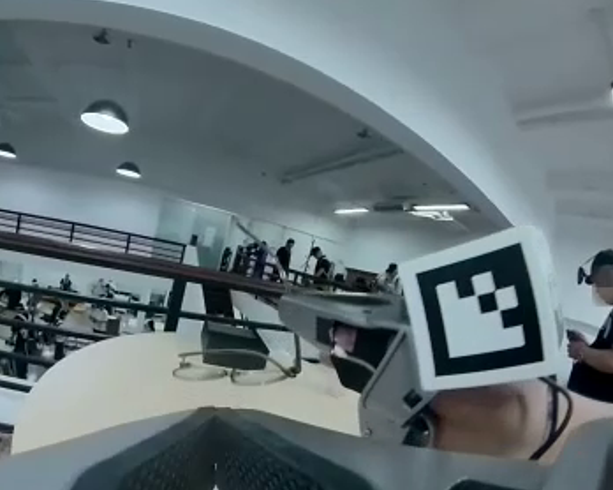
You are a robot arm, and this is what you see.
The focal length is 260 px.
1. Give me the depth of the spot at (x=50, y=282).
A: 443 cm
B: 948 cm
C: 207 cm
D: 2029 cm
A
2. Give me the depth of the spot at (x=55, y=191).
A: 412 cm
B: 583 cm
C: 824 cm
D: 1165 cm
A
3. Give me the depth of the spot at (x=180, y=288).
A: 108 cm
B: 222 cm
A
